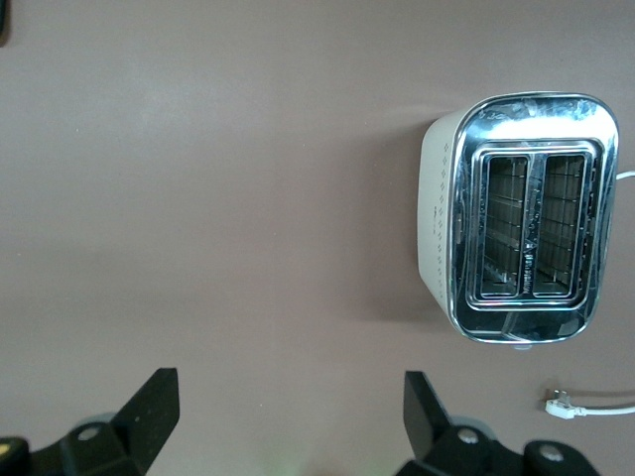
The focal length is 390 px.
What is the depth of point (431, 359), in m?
0.601
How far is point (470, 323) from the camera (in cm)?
39.3
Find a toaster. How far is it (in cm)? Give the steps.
Location: (514, 207)
Endpoints: (507, 342), (522, 93)
Size in pixels = √((522 − 507)² + (342 − 93)²) = 249 px
True size ≈ 24.7 cm
Depth = focal length × true size ÷ size in pixels = 390 × 24.7 ÷ 249 = 38.7 cm
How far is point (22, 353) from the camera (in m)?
0.628
